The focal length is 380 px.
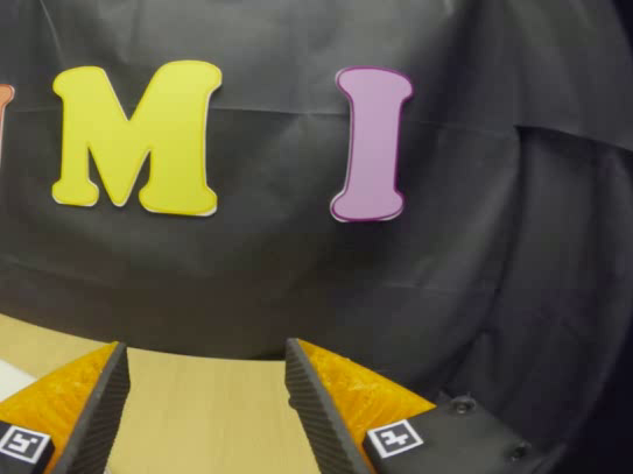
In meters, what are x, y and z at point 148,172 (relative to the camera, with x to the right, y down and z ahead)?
(-0.304, -0.137, 0.648)

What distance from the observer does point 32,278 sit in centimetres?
67.1

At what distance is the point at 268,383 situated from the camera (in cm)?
70.4

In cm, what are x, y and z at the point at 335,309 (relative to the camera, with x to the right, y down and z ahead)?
(4.3, 16.2, 76.7)

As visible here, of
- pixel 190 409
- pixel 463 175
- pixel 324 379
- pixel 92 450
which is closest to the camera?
pixel 92 450

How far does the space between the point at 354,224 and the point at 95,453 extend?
0.664m

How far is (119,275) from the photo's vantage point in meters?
0.686

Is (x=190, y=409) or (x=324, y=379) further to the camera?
(x=190, y=409)

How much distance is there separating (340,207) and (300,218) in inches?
3.07

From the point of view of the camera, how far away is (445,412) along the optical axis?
0.091m

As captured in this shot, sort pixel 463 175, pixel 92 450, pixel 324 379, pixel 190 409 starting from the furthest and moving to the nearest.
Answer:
pixel 463 175 → pixel 190 409 → pixel 324 379 → pixel 92 450

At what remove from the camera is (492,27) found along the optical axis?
70.6 centimetres

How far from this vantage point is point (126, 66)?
1.939ft

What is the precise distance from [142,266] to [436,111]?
0.671 m

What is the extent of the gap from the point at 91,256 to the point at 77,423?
0.703 meters

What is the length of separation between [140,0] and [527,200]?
3.086 feet

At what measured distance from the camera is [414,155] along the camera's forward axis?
27.96 inches

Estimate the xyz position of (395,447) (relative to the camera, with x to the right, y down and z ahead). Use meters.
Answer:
(0.023, 0.056, 0.078)

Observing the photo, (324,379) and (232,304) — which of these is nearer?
(324,379)

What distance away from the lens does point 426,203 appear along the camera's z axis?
74.2 cm

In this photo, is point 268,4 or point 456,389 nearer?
point 268,4

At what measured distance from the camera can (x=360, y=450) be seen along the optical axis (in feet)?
0.276

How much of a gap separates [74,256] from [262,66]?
0.568 metres
